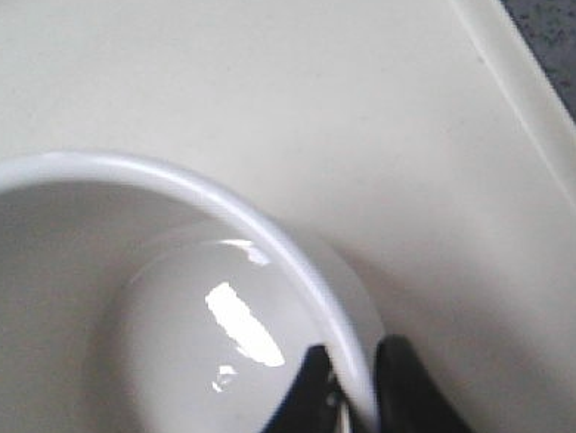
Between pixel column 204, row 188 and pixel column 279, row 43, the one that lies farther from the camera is pixel column 279, row 43.
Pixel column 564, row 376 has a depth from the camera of 0.199 meters.
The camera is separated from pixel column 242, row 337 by 0.191 meters.
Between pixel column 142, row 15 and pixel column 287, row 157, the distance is 0.066 meters.
